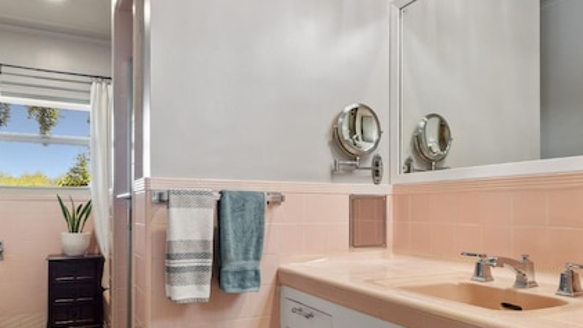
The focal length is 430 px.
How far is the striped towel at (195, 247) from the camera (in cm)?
143.8
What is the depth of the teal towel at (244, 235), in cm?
152.8
